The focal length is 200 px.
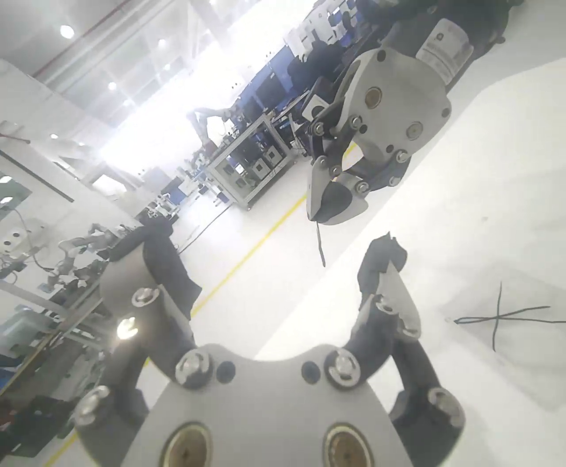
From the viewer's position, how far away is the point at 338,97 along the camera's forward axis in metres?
0.147

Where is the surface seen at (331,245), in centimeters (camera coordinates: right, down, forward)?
(46.2, 10.2, 152.5)

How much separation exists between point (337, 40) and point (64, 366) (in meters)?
7.009

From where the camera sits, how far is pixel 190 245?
170.63 inches

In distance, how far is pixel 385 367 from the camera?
27.4 cm

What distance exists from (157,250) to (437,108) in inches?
7.67

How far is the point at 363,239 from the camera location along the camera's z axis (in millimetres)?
459

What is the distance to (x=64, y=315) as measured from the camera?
3.121 meters

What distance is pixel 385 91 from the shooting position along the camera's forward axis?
0.423 feet

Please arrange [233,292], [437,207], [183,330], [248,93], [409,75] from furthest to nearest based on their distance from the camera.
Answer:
[248,93] → [233,292] → [437,207] → [409,75] → [183,330]

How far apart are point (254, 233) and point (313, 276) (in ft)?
4.249

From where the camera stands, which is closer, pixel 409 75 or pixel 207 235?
pixel 409 75

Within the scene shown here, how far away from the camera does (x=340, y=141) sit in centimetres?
14.3

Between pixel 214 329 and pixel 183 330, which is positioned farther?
pixel 214 329

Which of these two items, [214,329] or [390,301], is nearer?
[390,301]

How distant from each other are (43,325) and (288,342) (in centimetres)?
437.9

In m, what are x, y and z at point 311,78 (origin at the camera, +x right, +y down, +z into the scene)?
(0.665, -2.560, 3.304)

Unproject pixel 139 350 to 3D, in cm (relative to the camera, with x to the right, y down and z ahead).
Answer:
(-5.2, 4.6, 7.7)

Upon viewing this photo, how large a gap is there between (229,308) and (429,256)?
69.93 inches

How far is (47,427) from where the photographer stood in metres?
2.186

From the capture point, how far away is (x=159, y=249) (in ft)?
0.325

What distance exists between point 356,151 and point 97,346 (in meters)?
4.527

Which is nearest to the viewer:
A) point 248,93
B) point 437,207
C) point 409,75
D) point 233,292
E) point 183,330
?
point 183,330
